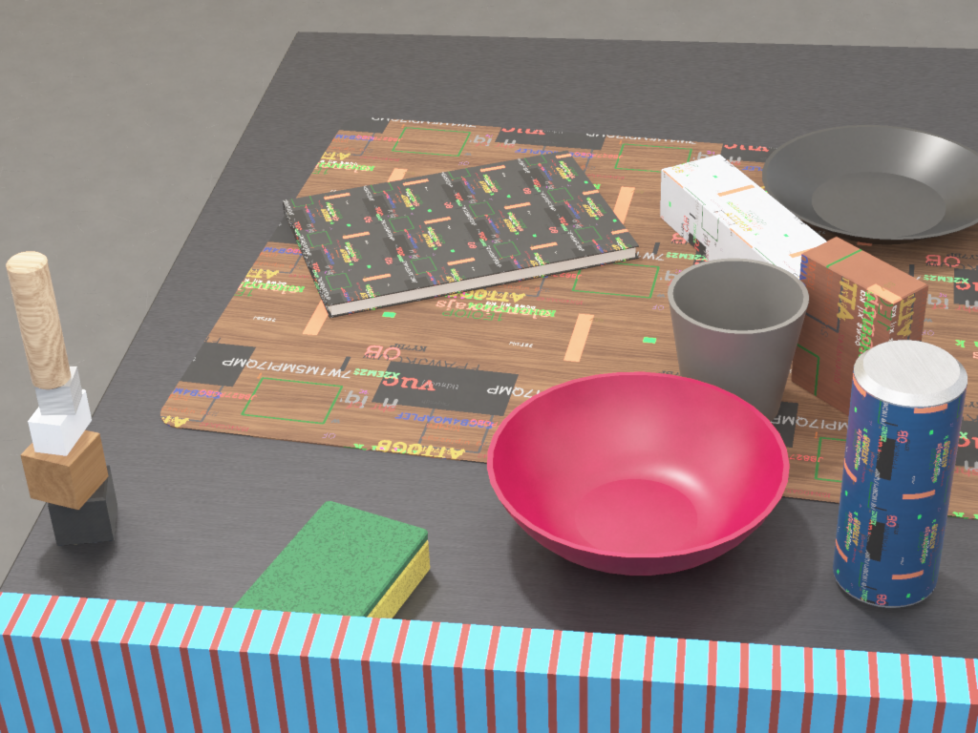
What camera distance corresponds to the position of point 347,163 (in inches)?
50.93

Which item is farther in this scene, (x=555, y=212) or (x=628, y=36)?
(x=628, y=36)

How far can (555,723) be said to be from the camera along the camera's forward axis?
1.869ft

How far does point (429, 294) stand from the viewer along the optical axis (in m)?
1.14

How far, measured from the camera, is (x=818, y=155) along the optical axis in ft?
4.10

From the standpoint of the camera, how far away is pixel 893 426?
0.82 m

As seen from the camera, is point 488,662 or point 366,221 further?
point 366,221

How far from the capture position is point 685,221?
117.9cm

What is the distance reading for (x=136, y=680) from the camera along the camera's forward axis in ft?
1.92

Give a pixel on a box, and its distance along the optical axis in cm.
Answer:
(851, 316), 98.2 cm

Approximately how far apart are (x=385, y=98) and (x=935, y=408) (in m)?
0.68

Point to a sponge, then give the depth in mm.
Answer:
(344, 566), 884 mm

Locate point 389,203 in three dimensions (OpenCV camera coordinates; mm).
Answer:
(-70, -114, 1221)

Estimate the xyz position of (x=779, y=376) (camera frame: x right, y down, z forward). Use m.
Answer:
(0.165, 0.006, 0.990)

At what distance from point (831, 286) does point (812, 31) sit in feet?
7.16

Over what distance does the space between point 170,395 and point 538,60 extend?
51.7 centimetres

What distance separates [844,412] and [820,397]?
0.02m

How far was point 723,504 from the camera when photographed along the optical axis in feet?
3.09
